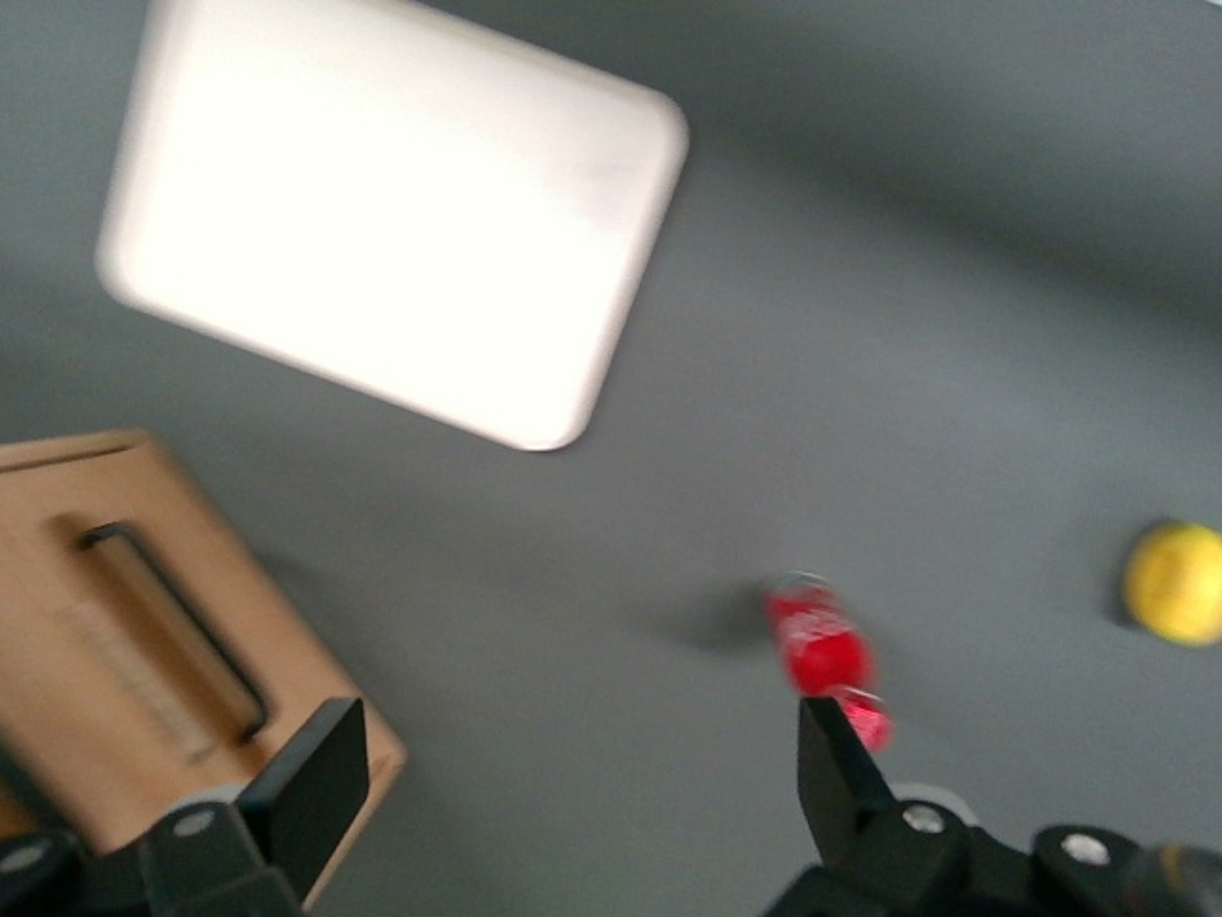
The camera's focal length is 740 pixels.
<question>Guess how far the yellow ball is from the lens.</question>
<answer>521 mm</answer>
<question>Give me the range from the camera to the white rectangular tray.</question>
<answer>542 mm</answer>
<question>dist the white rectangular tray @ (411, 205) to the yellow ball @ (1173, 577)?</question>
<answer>614 mm</answer>
